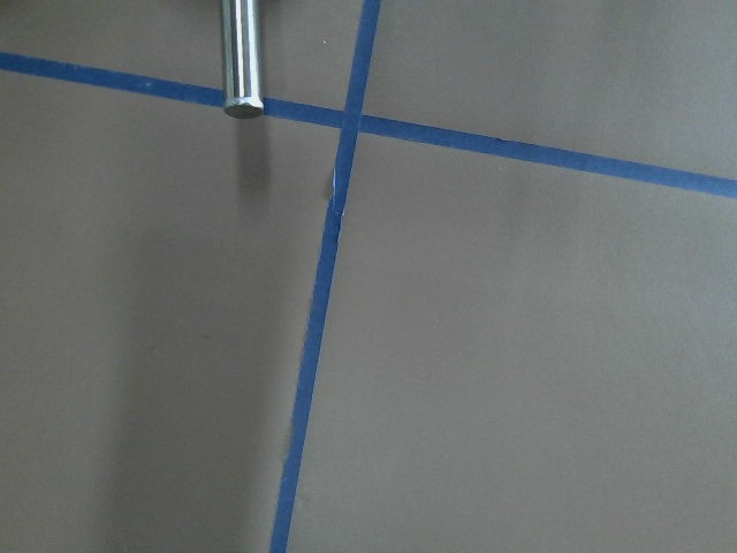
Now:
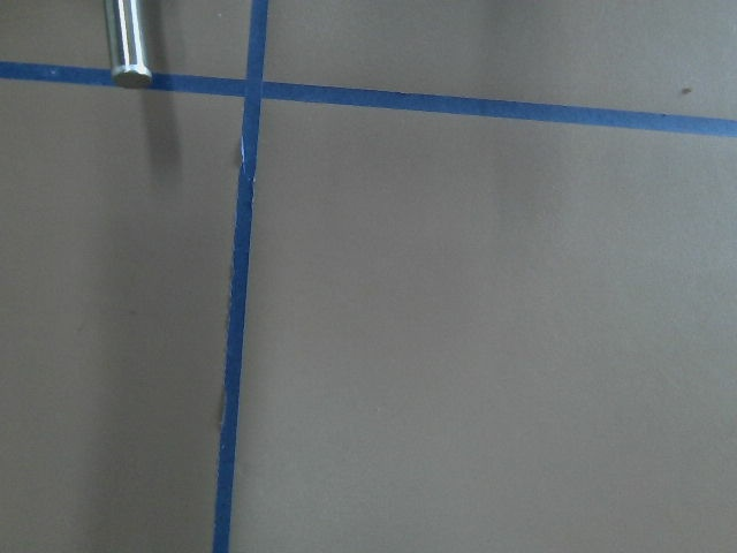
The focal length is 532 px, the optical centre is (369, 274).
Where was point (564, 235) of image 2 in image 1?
[652, 299]
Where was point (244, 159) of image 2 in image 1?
[335, 192]
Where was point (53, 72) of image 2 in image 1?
[148, 84]
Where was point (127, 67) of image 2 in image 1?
[241, 99]
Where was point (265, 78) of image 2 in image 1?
[364, 111]
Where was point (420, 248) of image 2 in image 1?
[504, 298]
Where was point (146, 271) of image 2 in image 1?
[225, 296]
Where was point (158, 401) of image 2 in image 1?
[224, 428]
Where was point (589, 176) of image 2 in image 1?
[683, 242]
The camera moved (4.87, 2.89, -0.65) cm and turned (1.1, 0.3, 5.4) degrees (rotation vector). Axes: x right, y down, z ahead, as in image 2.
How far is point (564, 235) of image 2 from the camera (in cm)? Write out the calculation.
In image 1: (652, 299)
Lens distortion: small
Corrected for the turn = (652, 299) rotated by (-1.1, -0.3, -5.4) degrees = (650, 283)
Parallax in x = 650 - 564 = 86 px
Pixels from centre = 650 - 369 = 281 px
Depth = (focal length * move right - pixels from centre * move ahead) / parallax = (532 * 4.87 - 281 * (-0.65)) / 86 = (2590.84 - (-182.65)) / 86 = 2773.49 / 86 = 32.2 cm
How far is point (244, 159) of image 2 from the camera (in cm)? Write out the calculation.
In image 1: (335, 192)
Lens distortion: small
Corrected for the turn = (335, 192) rotated by (-1.1, -0.3, -5.4) degrees = (325, 206)
Parallax in x = 325 - 244 = 81 px
Pixels from centre = 325 - 369 = -44 px
Depth = (focal length * move right - pixels from centre * move ahead) / parallax = (532 * 4.87 - (-44) * (-0.65)) / 81 = (2590.84 - 28.6) / 81 = 2562.24 / 81 = 31.6 cm
